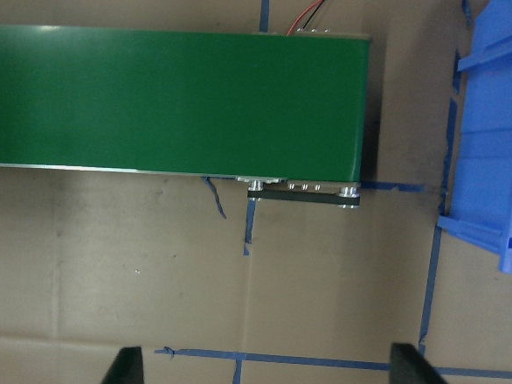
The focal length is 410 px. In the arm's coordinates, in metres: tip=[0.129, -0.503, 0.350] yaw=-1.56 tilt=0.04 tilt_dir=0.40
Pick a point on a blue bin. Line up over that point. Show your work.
Blue bin: at (480, 217)
Spot straight below the gripper: (249, 233)
Offset right in the picture ~ 0.246 m
Offset up in the picture ~ 0.023 m
Picture right, in the arm's axes = (cos(yaw), sin(yaw)) = (cos(-1.56), sin(-1.56)) = (0.011, -1.000)
Picture up, in the arm's axes = (-sin(yaw), cos(yaw)) = (1.000, 0.011)
Move = offset right * picture right + offset up * picture up = 0.246 * (0.011, -1.000) + 0.023 * (1.000, 0.011) = (0.026, -0.246) m
Goal = tip + move = (0.129, -0.503) + (0.026, -0.246) = (0.155, -0.749) m
Distance to move = sqrt(0.026**2 + (-0.246)**2) = 0.247 m
Lined up before moving (within 0.02 m)? 0.247 >= 0.02, so no
